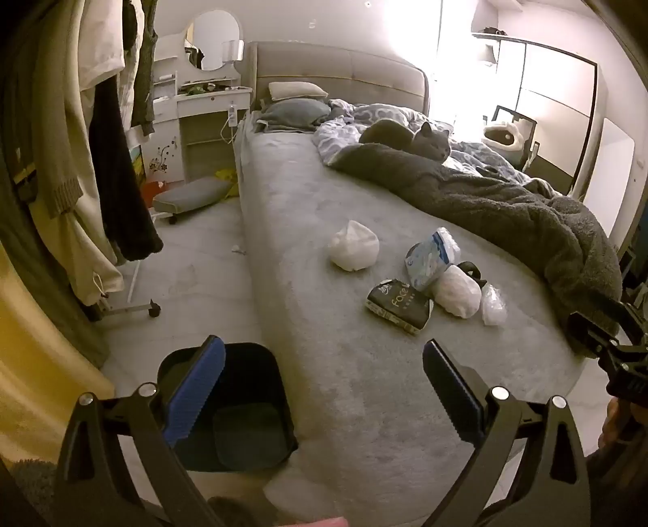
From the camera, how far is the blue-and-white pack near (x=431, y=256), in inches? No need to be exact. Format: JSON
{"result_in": 11}

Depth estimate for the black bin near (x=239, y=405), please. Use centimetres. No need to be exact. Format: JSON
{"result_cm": 52}

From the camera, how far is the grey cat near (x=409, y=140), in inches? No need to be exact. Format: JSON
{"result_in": 24}

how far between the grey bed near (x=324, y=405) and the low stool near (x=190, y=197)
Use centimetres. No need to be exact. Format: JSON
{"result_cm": 132}

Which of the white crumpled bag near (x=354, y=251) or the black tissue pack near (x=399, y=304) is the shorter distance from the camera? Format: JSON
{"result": "black tissue pack"}

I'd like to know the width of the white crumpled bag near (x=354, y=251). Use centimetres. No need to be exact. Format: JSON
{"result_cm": 7}

